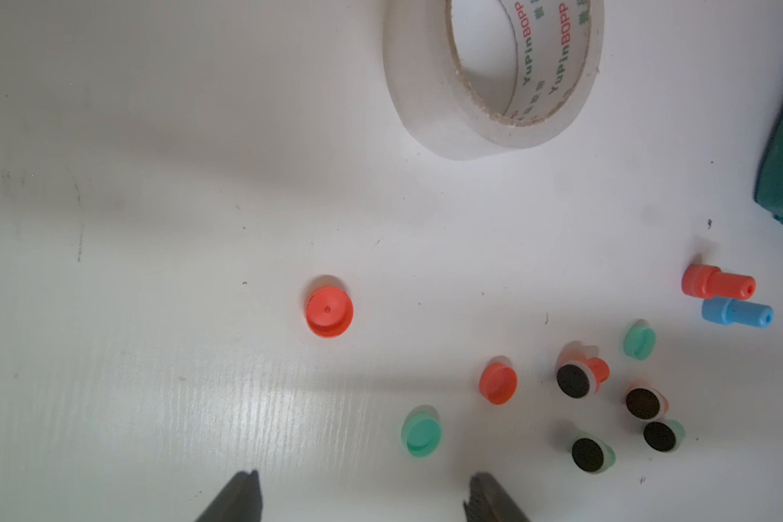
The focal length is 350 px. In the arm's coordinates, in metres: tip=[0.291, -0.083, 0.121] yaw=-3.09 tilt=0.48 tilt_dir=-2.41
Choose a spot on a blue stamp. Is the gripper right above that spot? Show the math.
Blue stamp: pixel (736, 311)
Spot straight below the gripper: (291, 356)
Gap right in the image ≈ 0.366 m
Gap up in the image ≈ -0.003 m
Image right, in the arm's axes = (cos(yaw), sin(yaw)) = (cos(-3.09), sin(-3.09)) = (-0.999, -0.052)
Image up, in the arm's axes = (-sin(yaw), cos(yaw)) = (0.052, -0.999)
Move = gap right · image right + gap up · image up = 0.366 · (-0.999, -0.052) + (-0.003) · (0.052, -0.999) = (-0.366, -0.016) m
New position = tip + move = (0.291, -0.083) + (-0.366, -0.016) = (-0.075, -0.099) m
Distance to move = √((-0.366)² + (-0.016)²) = 0.366 m
Lined up (within 0.02 m)? 0.366 ≥ 0.02, so no
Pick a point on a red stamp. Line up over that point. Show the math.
Red stamp: pixel (713, 282)
Spot straight below the gripper: (291, 356)
Gap right in the image ≈ 0.334 m
Gap up in the image ≈ 0.022 m
Image right, in the arm's axes = (cos(yaw), sin(yaw)) = (cos(-3.09), sin(-3.09)) = (-0.999, -0.052)
Image up, in the arm's axes = (-sin(yaw), cos(yaw)) = (0.052, -0.999)
Move = gap right · image right + gap up · image up = 0.334 · (-0.999, -0.052) + 0.022 · (0.052, -0.999) = (-0.333, -0.039) m
New position = tip + move = (0.291, -0.083) + (-0.333, -0.039) = (-0.042, -0.122) m
Distance to move = √((-0.333)² + (-0.039)²) = 0.335 m
Lined up already (within 0.02 m)? 0.335 ≥ 0.02, so no
